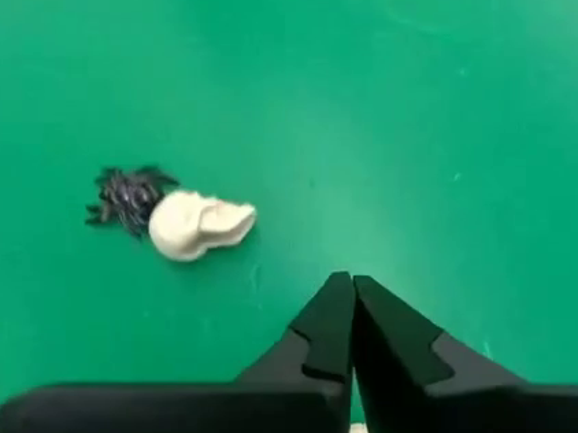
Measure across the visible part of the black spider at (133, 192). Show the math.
Physical size ≈ 2.4 cm
Edges: (123, 228), (141, 166)
Size in pixels = √((141 − 123)² + (228 − 166)²) = 65 px
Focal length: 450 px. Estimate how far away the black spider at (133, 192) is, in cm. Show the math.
Depth = focal length × physical size ÷ size in pixels = 450 × 2.4 ÷ 65 = 16.6 cm
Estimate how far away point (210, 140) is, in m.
0.171
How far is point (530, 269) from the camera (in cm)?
15.5
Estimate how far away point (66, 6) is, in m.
0.190
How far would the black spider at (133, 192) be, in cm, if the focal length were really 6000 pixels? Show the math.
Depth = focal length × physical size ÷ size in pixels = 6000 × 2.4 ÷ 65 = 221.5 cm
